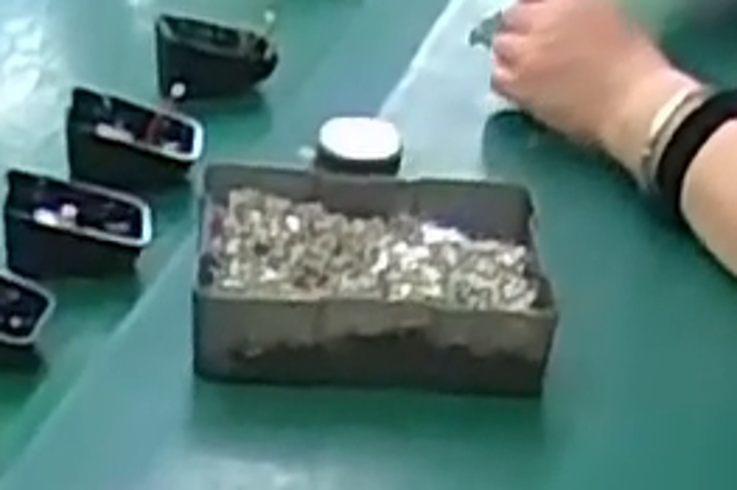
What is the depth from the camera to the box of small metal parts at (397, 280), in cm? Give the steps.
Opposite edges: (192, 289), (557, 309)
Physical size across the line of sight ≈ 17.0 cm
Size in the image = √((557 - 192)² + (309 - 289)²) = 366 px
Focal length ≈ 1620 px
Depth = focal length × physical size / size in the image = 1620 × 17.0 / 366 = 75.2 cm
